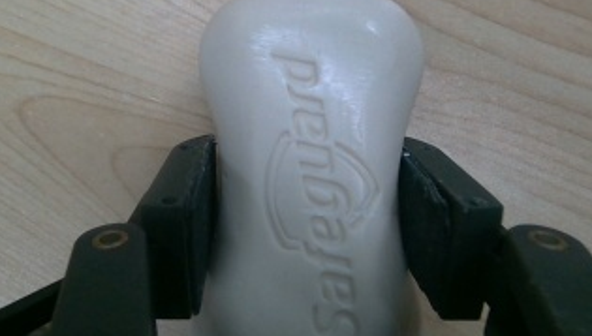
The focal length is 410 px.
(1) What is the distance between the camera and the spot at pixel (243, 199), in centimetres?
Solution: 7
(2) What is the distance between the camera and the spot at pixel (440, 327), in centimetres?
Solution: 11
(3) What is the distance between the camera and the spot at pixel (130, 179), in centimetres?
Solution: 11
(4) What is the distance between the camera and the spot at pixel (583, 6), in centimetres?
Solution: 12
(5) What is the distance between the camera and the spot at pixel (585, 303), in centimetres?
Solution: 5
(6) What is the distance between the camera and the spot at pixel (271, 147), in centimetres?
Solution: 7
